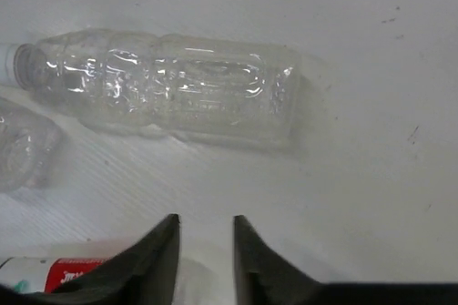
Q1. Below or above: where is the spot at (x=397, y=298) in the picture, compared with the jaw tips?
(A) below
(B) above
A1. A

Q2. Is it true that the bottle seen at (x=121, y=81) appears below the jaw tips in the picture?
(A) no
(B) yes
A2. A

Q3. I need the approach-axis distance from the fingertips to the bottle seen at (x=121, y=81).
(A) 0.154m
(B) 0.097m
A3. A

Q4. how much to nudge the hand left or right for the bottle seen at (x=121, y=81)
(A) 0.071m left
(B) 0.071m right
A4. A

